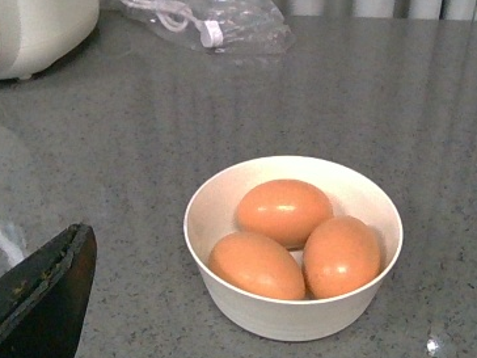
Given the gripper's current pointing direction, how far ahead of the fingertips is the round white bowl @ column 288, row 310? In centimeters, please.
9.7
